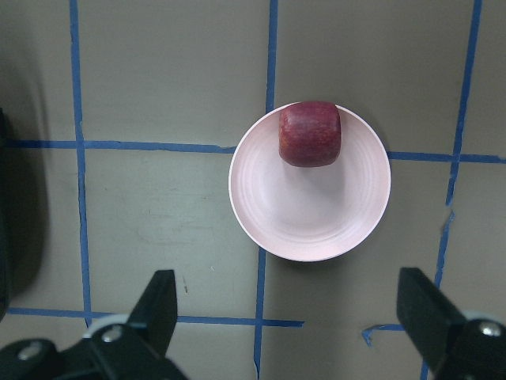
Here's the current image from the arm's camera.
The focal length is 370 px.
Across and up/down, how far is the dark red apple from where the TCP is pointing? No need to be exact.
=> 0.04 meters right and 0.06 meters up, roughly.
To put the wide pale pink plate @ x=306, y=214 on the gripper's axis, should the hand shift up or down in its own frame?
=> It's down.
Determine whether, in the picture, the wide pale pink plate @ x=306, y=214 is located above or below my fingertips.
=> The wide pale pink plate @ x=306, y=214 appears above the fingertips in the picture.
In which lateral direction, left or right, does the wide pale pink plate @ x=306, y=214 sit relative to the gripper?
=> Should be right.
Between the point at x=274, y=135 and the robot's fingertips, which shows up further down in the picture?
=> In the picture, the robot's fingertips appear further down.
